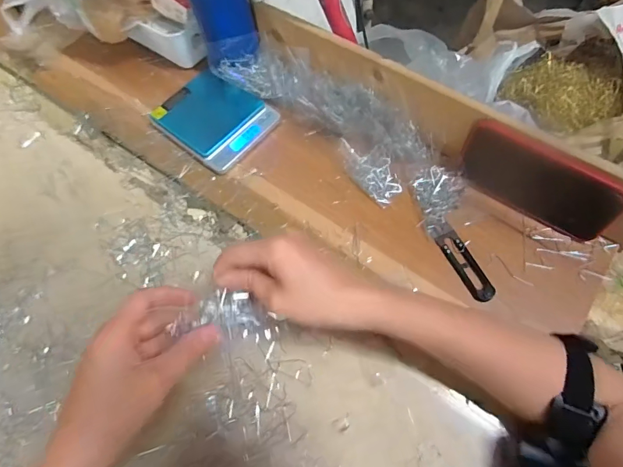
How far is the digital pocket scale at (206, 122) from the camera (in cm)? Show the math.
Opposite edges: (177, 91), (251, 148)
True size ≈ 11.3 cm
Apparent size = √((251 - 177)² + (148 - 91)²) = 93 px
Focal length ≈ 420 px
Distance = focal length × true size / apparent size = 420 × 11.3 / 93 = 51.0 cm
